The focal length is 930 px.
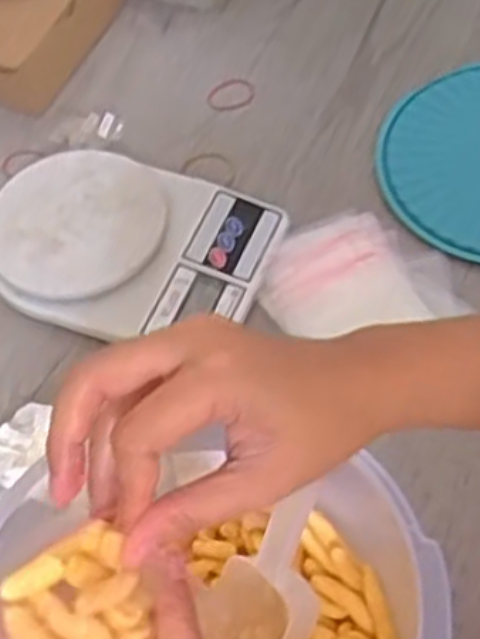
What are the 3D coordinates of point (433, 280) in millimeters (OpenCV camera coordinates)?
(146, -29, 689)

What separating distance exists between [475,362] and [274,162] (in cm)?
44.4

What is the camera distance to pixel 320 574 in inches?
20.19

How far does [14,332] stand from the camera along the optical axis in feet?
2.377

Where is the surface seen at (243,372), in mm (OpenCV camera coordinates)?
(2, 18, 307)

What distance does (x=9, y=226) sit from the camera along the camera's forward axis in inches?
28.72

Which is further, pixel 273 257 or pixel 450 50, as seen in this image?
pixel 450 50

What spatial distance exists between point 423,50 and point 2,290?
420mm

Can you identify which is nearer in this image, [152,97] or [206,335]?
[206,335]

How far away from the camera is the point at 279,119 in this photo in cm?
80.1

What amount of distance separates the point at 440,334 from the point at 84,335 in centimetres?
40.2

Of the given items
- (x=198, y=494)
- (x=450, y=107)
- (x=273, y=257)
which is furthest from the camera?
(x=450, y=107)

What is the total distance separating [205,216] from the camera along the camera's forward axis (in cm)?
73.7

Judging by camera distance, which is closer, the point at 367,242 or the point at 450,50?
the point at 367,242

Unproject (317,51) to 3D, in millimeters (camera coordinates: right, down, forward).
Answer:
(71, -242, 842)

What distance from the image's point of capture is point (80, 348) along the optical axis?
714 millimetres

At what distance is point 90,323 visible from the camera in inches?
27.16

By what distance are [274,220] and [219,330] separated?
0.421m

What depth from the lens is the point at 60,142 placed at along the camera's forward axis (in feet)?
2.606

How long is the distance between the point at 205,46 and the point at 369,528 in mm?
517

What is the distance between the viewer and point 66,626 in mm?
314

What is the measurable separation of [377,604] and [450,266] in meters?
0.292

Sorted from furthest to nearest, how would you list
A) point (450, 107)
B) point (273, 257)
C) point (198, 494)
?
point (450, 107), point (273, 257), point (198, 494)
